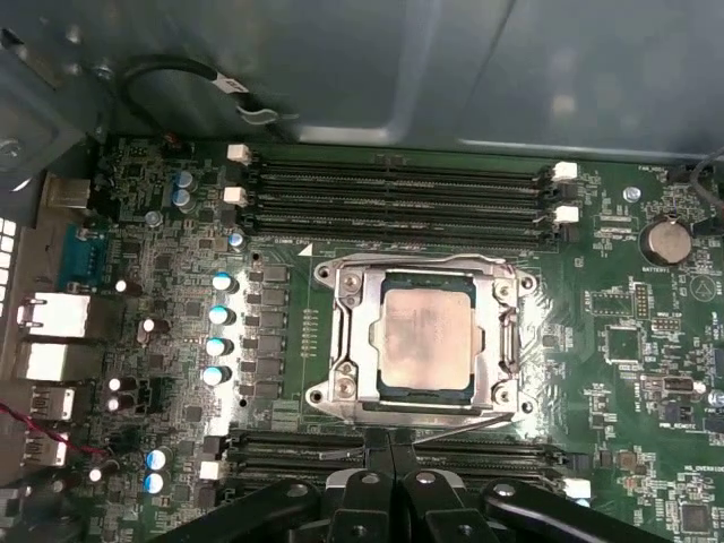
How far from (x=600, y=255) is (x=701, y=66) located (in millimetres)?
86

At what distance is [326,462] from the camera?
190 mm

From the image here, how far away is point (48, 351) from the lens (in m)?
0.172

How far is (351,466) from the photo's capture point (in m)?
0.191

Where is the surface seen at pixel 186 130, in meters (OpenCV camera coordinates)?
(-0.082, -0.069, 0.211)

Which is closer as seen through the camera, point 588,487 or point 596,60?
point 596,60

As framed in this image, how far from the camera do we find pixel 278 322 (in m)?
0.197

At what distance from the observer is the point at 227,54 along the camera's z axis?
161 mm

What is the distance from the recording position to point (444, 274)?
0.205 m

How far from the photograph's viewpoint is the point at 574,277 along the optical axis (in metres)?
0.209

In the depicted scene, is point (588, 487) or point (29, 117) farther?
point (588, 487)

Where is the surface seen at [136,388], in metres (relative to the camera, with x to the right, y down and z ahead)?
(-0.097, 0.049, 0.195)

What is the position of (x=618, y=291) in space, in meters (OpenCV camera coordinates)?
(0.121, 0.007, 0.209)

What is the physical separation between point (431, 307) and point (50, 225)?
0.541 ft

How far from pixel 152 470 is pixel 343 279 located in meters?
0.114

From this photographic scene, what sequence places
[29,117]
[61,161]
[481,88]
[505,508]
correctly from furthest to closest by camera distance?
1. [61,161]
2. [481,88]
3. [29,117]
4. [505,508]

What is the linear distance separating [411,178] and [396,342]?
77 mm

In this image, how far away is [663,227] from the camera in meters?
0.208

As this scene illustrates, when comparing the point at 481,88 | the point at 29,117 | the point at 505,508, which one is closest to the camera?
the point at 505,508

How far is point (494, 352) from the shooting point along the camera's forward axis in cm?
19.6

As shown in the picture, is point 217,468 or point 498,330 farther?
point 498,330

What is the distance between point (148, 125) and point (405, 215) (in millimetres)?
119

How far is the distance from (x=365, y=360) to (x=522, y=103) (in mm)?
123
